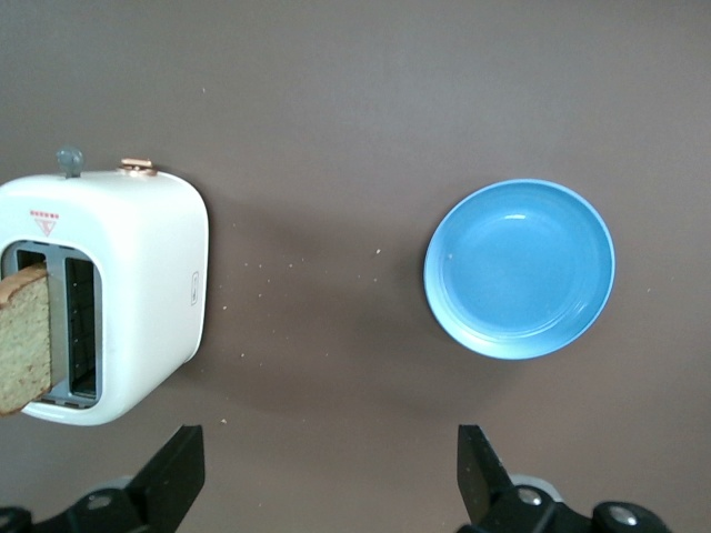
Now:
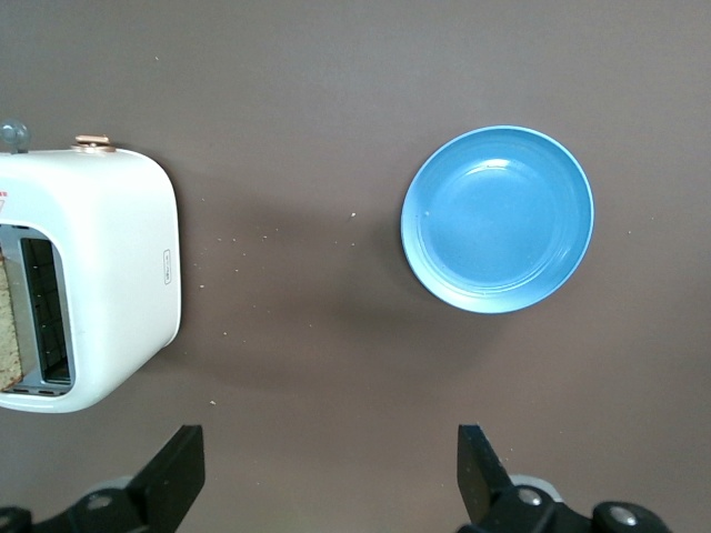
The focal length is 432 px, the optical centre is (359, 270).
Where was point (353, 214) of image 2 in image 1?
[378, 251]
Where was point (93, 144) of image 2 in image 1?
[137, 168]
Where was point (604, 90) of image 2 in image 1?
[633, 152]
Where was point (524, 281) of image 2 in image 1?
[541, 329]
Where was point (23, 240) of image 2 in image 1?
[68, 259]
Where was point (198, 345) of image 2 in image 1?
[215, 364]
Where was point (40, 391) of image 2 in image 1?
[66, 402]
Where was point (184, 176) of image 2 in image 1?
[219, 201]
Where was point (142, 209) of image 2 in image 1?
[178, 233]
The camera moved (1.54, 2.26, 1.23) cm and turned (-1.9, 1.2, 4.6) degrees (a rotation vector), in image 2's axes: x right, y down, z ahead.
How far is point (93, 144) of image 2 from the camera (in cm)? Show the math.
Same point in image 1: (137, 168)
Lens distortion: small
Without the rotation = (137, 168) rotated by (1.9, -1.2, -4.6) degrees = (115, 170)
Shift in y = 170 - 144 = 26 px
Pixels from centre = 170 - 270 = -100 px
Depth = (focal length * move down - pixels from centre * move ahead) / shift = (432 * 2.26 - (-100) * 1.23) / 26 = (976.32 - (-123)) / 26 = 1099.32 / 26 = 42.3 cm
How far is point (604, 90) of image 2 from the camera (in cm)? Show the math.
Same point in image 1: (633, 152)
Lens distortion: small
Without the rotation = (633, 152) rotated by (1.9, -1.2, -4.6) degrees = (612, 117)
Shift in y = 117 - 90 = 27 px
Pixels from centre = 117 - 270 = -153 px
Depth = (focal length * move down - pixels from centre * move ahead) / shift = (432 * 2.26 - (-153) * 1.23) / 27 = (976.32 - (-188.19)) / 27 = 1164.51 / 27 = 43.1 cm
